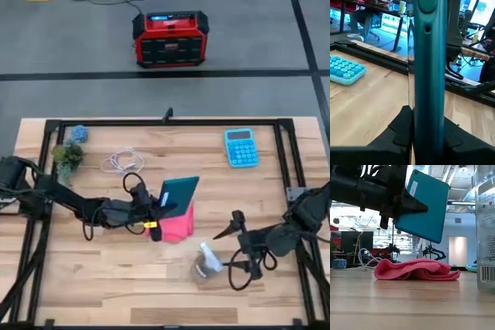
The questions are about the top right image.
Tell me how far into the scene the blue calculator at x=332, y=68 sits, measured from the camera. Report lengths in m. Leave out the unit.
0.411

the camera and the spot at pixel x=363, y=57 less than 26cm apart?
no

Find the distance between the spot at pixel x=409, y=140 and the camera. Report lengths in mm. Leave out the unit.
66

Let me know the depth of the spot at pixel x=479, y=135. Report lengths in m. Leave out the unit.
0.376

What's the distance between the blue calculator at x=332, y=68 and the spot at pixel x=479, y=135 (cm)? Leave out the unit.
39.1

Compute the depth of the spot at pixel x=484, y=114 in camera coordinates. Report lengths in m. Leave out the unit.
0.465

